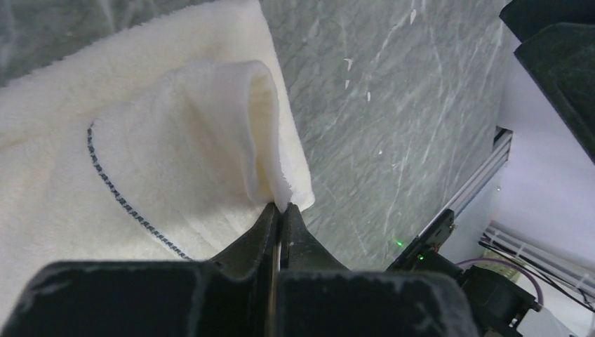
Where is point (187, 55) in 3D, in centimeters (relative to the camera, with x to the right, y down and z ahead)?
(-5.3, -5.5, 14.5)

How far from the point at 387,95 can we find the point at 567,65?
178 millimetres

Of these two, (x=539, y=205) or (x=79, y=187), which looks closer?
(x=79, y=187)

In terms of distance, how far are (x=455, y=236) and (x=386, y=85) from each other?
43.6cm

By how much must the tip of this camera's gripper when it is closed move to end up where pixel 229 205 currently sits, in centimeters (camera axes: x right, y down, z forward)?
(-3.3, 0.3, 2.8)

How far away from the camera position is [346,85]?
0.233 metres

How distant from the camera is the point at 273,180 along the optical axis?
0.144 metres

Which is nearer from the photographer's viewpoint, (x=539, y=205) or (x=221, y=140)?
(x=221, y=140)

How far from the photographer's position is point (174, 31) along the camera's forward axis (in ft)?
0.457

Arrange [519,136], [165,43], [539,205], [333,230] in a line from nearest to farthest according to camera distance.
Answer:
[165,43] → [333,230] → [519,136] → [539,205]

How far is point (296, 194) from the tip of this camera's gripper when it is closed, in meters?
0.085

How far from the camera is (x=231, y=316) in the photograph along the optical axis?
0.046 meters

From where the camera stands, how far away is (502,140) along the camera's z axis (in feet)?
1.730

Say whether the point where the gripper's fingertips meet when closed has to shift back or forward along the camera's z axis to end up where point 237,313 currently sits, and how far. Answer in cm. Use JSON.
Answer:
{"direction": "back", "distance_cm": 10.0}

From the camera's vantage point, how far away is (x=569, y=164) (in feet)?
1.618

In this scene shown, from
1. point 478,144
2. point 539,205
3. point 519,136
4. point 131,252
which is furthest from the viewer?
point 539,205

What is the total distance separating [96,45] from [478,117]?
447mm

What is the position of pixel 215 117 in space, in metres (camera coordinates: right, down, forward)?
(-0.039, -0.025, 0.145)

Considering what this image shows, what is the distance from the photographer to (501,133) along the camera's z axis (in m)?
0.535

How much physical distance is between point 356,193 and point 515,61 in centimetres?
32.7

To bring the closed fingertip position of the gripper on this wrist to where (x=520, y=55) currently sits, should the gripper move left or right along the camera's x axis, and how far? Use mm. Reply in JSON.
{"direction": "right", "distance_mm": 81}

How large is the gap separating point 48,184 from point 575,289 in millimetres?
854

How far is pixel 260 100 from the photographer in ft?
0.464

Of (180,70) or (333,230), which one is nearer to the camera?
(180,70)

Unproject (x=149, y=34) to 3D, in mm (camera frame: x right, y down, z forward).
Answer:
(-66, -61, 135)

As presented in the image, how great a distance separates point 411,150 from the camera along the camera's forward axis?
0.338 m

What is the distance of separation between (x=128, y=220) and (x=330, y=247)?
0.209m
